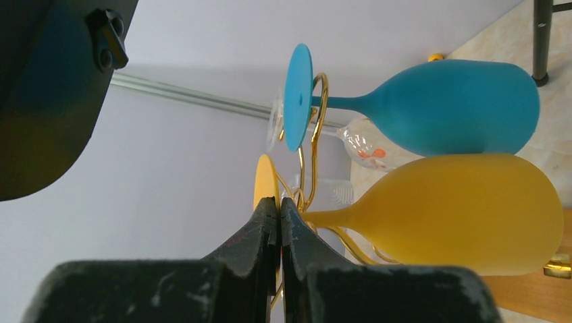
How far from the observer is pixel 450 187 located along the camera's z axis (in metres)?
0.17

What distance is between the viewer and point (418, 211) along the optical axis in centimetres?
16.4

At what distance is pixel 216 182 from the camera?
0.83 metres

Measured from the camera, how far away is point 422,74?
225 millimetres

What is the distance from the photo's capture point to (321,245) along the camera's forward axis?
0.09 metres

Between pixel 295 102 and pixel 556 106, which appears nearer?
pixel 295 102

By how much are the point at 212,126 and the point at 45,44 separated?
811 millimetres

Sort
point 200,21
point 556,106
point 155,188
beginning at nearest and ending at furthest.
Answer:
1. point 556,106
2. point 200,21
3. point 155,188

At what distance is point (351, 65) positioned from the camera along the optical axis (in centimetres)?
64.7

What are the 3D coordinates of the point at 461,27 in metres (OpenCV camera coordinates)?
(0.306, -0.234, 0.505)

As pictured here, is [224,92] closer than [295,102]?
No

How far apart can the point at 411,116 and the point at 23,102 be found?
0.21m

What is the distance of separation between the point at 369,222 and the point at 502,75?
0.16 meters

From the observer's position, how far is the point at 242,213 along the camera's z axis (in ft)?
2.74

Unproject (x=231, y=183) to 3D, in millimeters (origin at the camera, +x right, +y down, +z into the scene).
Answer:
(-156, 64, 845)

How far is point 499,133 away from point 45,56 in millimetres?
255

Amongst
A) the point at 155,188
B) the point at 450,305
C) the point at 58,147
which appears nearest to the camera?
the point at 450,305

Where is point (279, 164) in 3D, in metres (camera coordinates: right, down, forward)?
(-0.019, 0.008, 0.895)

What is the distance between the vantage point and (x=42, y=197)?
716 mm

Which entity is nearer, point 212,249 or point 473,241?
point 473,241

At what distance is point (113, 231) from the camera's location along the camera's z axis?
2.425 ft

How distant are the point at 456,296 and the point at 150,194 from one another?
845mm

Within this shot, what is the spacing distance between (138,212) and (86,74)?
764mm
